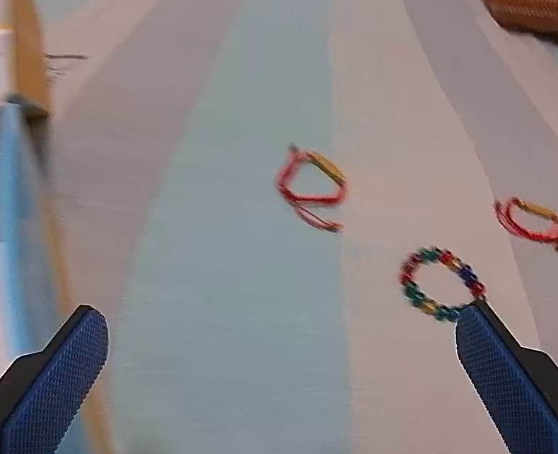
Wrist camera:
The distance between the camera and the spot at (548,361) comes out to 8 centimeters.
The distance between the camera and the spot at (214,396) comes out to 24 centimeters.
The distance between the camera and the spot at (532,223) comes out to 35 centimeters.
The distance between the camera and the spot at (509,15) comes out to 69 centimeters.
